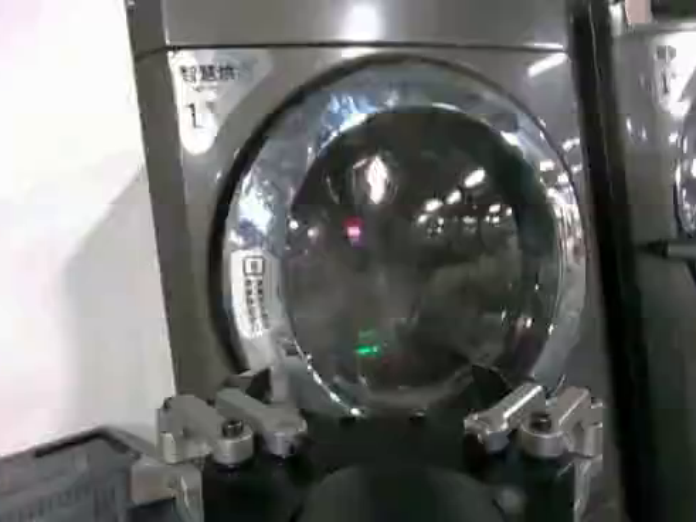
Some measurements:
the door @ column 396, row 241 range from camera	681mm.
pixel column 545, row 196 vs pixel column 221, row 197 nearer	Pixel column 221, row 197.
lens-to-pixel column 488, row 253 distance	703mm.
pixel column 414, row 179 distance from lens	679mm.
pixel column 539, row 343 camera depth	657mm.
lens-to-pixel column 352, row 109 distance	608mm.
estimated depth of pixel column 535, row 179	665mm.
